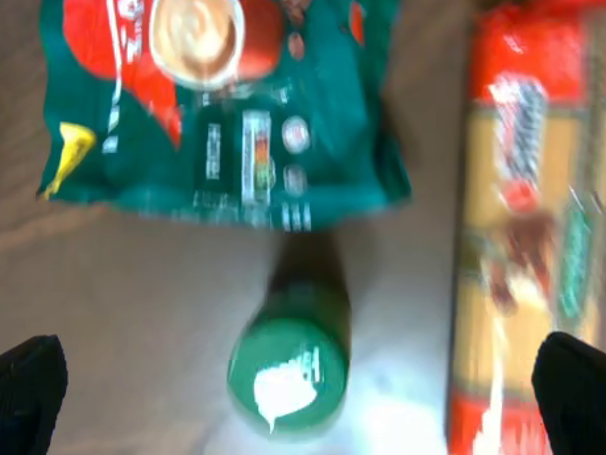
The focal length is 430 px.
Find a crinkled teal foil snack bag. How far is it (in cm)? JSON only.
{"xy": [218, 74], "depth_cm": 22.7}
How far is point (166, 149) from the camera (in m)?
0.23
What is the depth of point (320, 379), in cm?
22.4
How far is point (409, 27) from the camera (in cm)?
26.9
